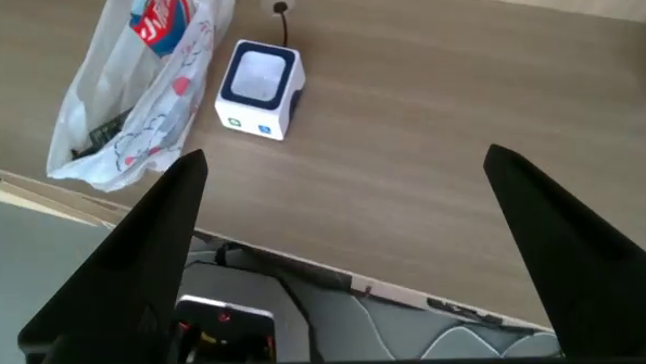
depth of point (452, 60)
Approx. 0.540 m.
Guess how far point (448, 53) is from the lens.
Approx. 0.544 m.
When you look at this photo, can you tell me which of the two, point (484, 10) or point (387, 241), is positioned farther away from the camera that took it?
Point (484, 10).
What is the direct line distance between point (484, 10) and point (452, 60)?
Approx. 0.114 m.
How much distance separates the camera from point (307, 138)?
Approx. 0.502 m.
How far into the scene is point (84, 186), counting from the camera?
Approx. 0.488 m.
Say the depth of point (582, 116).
Approx. 0.500 m.
